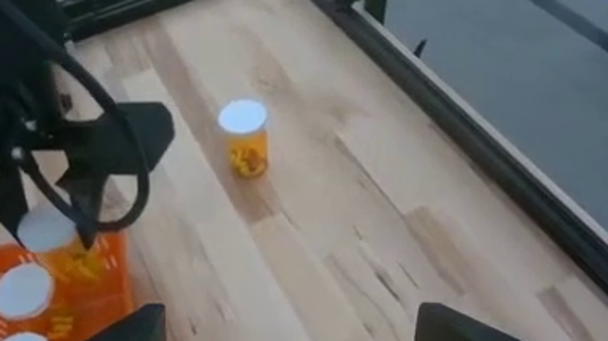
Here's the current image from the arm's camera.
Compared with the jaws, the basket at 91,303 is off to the left.
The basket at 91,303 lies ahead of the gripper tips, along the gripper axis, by 29.1 centimetres.
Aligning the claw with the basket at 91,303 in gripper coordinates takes 13.9 centimetres left and 15.2 centimetres down.
